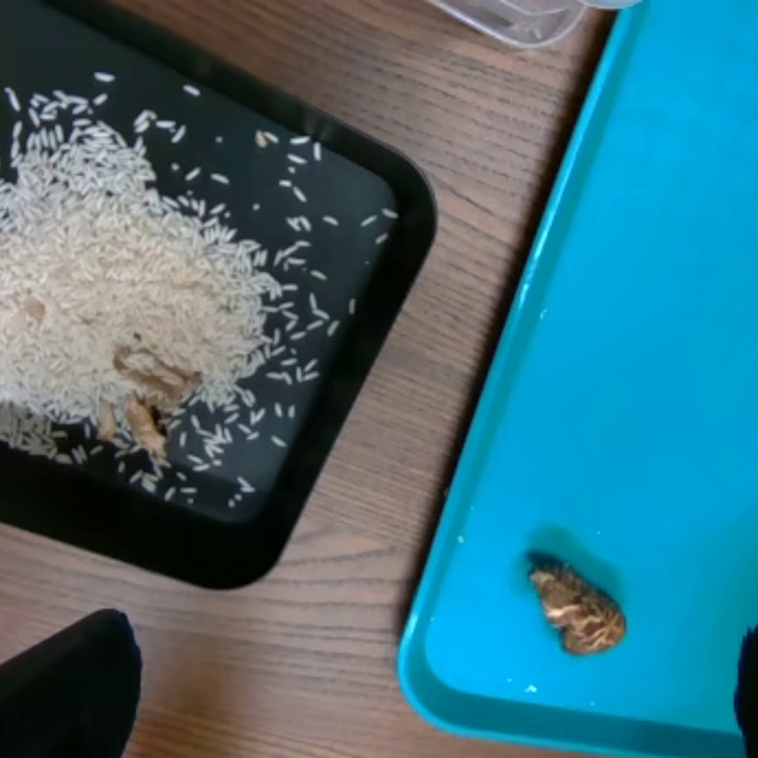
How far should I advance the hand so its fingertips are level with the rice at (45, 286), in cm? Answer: Approximately 19.2 centimeters.
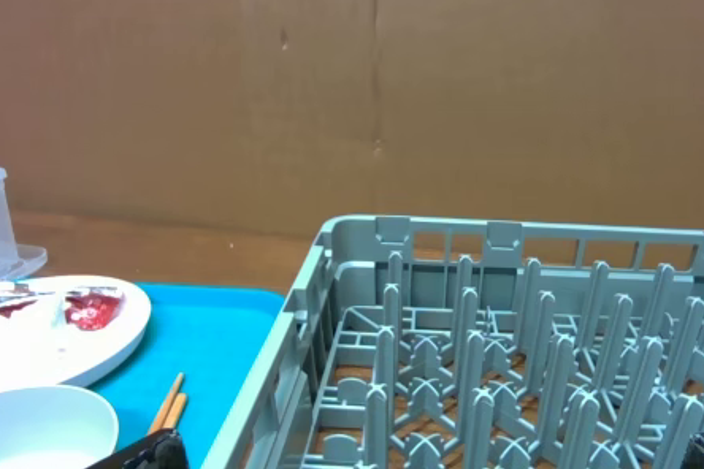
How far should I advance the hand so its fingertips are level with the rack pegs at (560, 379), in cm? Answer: Approximately 17.8 centimeters.
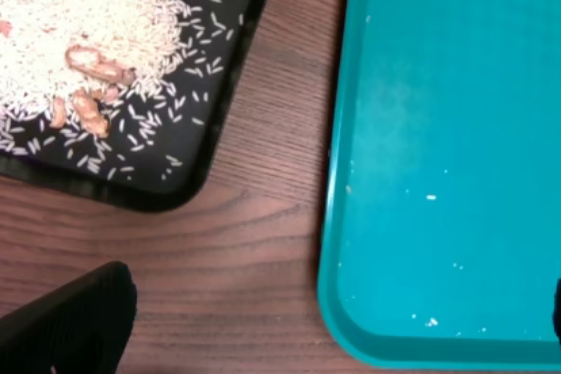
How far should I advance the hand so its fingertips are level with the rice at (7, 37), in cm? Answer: Approximately 15.3 centimeters.
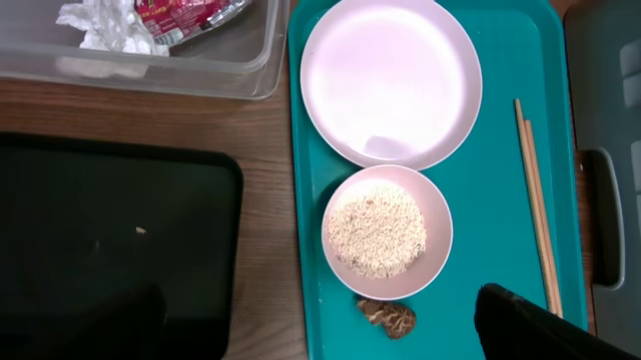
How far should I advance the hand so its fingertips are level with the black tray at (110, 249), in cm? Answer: Approximately 17.1 centimeters.
